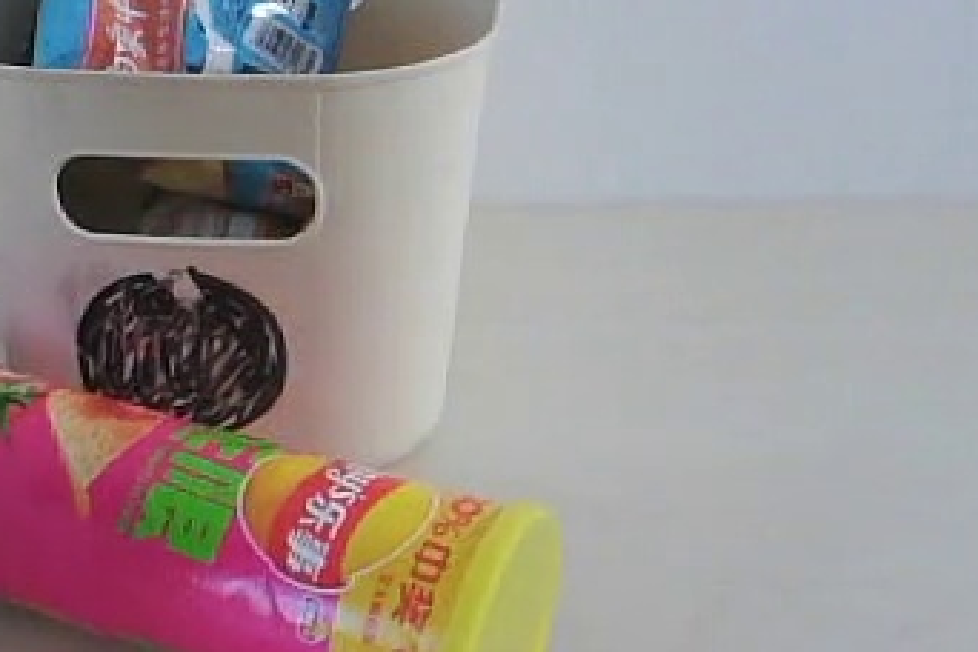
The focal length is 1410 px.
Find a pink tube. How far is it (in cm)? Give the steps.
Position in the image: (161, 539)
Edges: (143, 641), (223, 429)
Size in pixels = sqrt((223 - 143)**2 + (641 - 429)**2) = 227 px
Physical size ~ 6.2 cm
Distance = focal length * physical size / size in pixels = 1410 * 6.2 / 227 = 38.5 cm
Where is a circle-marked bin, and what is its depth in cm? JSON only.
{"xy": [401, 198], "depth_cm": 41.3}
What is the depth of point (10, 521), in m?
0.401
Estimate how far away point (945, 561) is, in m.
0.440
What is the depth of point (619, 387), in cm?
53.0
